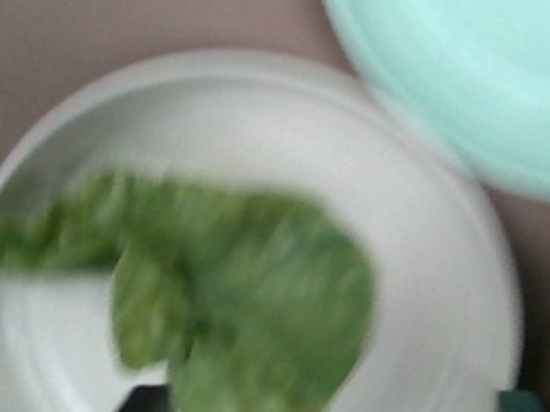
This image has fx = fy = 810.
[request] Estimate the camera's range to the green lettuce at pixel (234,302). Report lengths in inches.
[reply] 12 in
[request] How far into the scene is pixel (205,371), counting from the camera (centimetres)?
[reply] 30 cm
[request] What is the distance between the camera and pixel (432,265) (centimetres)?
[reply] 29 cm
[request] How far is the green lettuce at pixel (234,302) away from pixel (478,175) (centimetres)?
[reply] 10 cm
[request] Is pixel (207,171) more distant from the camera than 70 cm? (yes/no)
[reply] no
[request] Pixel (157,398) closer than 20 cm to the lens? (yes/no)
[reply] yes
